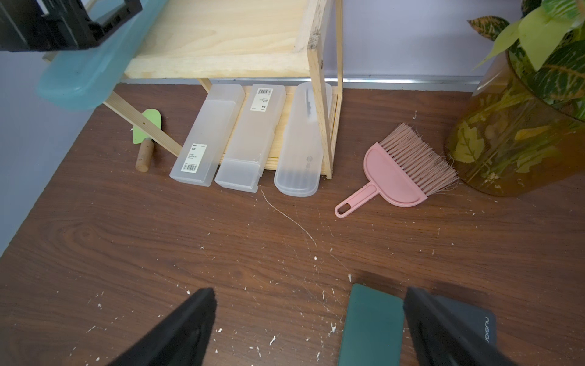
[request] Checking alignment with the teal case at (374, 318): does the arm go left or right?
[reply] right
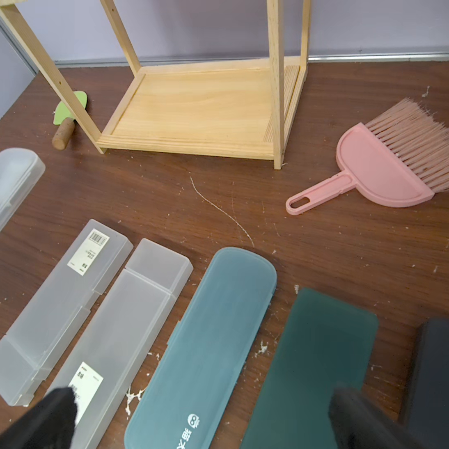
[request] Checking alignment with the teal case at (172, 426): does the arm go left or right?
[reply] left
